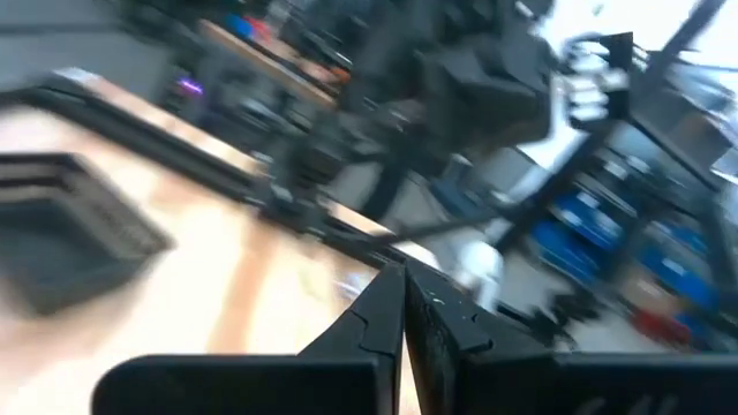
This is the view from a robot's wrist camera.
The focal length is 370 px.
Query: Estimate how far from the lens the spot at x=208, y=227 is. Measure in millimetres. Number only.
Result: 492
Query: How far apart are the spot at x=548, y=246 and the spot at x=208, y=227 in real space, point to point (millimetres)? Number only.
Result: 4561
Query: Which one is closer to the lens, the spot at x=548, y=246 or the spot at x=465, y=288, in this image?
Result: spot at x=465, y=288
Query: Estimate the camera's range to the spot at x=141, y=60. Measure in millimetres. Number only.
Result: 3106
Query: Estimate depth: the spot at x=375, y=259. Measure in millimetres. Number only.
Result: 652
Query: What's the distance from my viewpoint to the spot at x=110, y=34 (millimetres)? Number only.
Result: 3187
